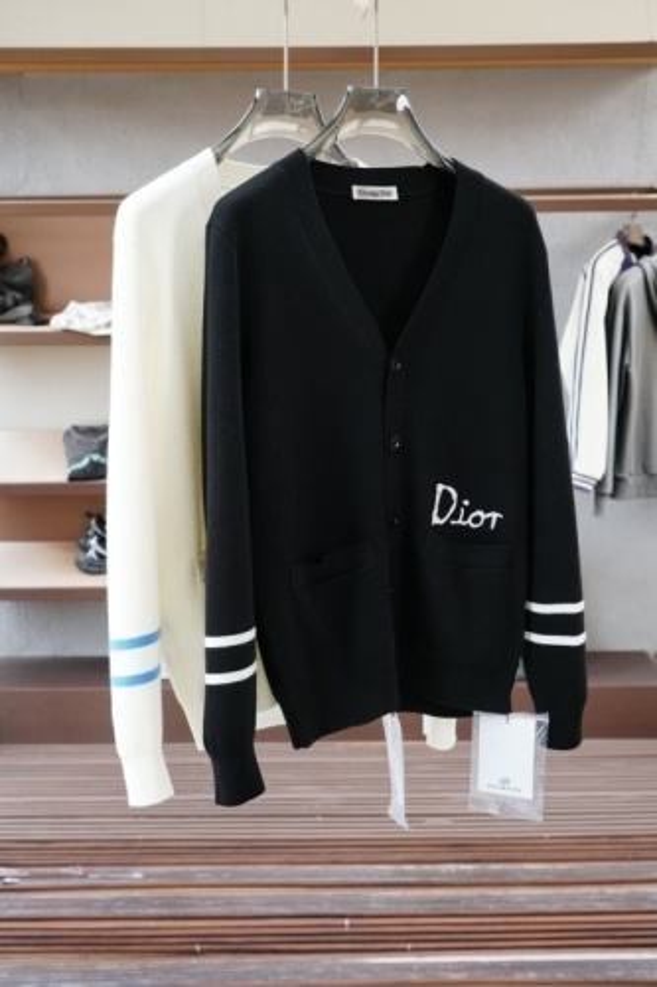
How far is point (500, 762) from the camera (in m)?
1.464
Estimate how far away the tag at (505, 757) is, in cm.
146.6
